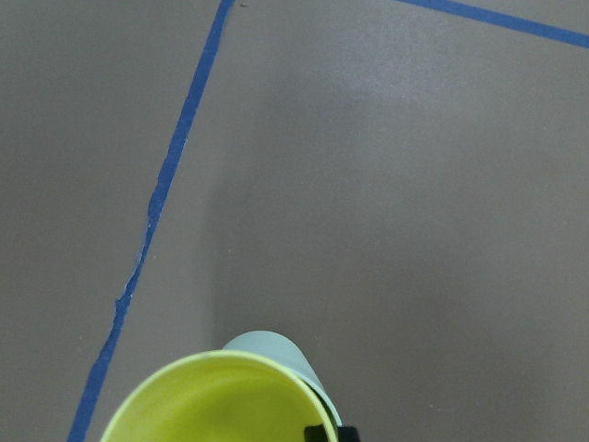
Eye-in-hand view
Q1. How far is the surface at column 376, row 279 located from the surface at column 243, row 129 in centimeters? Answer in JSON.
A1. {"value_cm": 13}

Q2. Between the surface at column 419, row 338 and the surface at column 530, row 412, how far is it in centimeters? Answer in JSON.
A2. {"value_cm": 8}

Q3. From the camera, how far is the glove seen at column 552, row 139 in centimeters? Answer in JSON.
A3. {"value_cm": null}

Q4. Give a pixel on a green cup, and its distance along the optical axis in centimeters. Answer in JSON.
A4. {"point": [220, 404], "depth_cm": 21}

